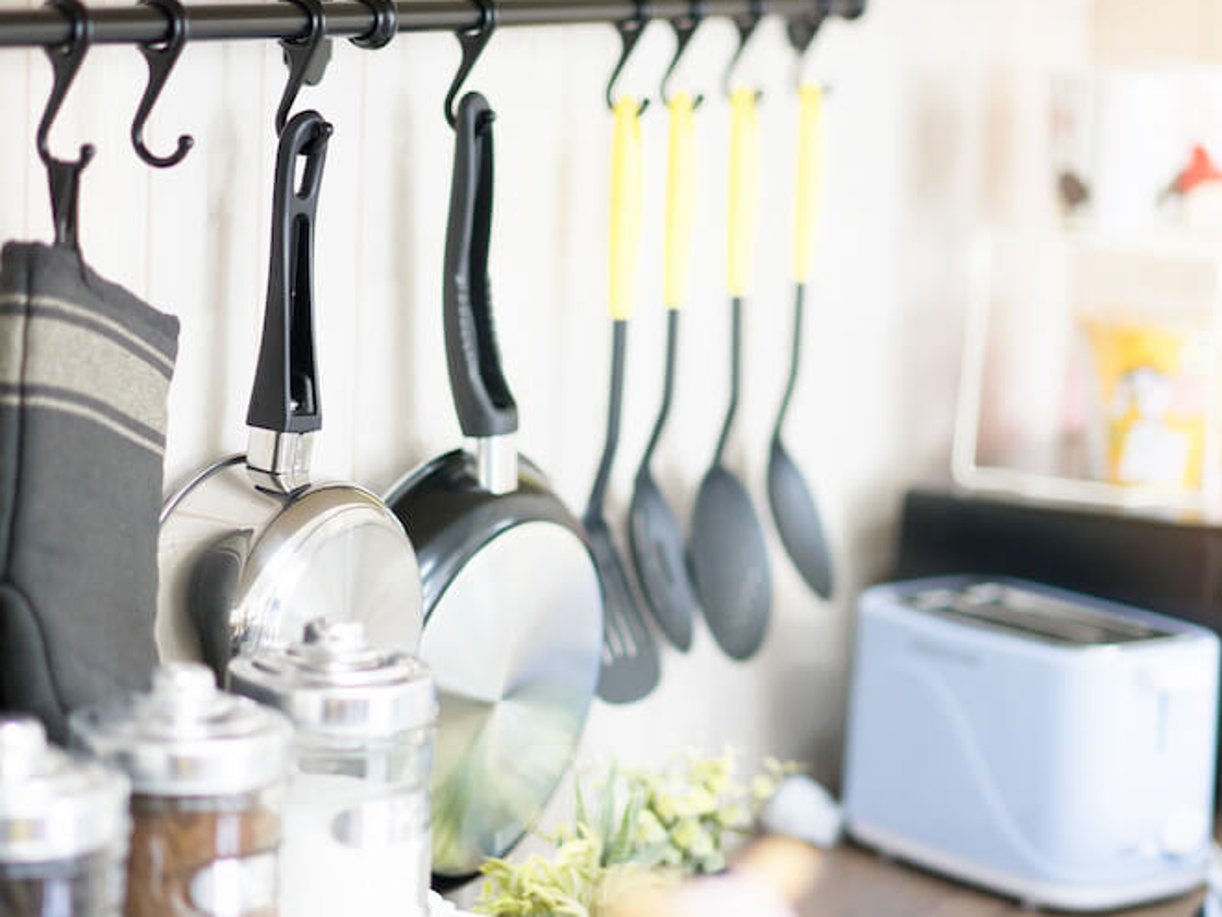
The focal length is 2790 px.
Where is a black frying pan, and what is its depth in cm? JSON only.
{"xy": [492, 564], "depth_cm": 143.0}
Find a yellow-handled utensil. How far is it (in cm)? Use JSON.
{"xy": [614, 585], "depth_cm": 157.3}
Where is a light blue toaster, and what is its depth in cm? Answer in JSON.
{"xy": [1032, 740], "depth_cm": 164.5}
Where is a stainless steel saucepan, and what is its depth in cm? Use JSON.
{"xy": [267, 494], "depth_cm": 131.4}
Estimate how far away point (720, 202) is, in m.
1.666
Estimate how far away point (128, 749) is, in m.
1.121
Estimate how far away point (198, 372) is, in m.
1.336
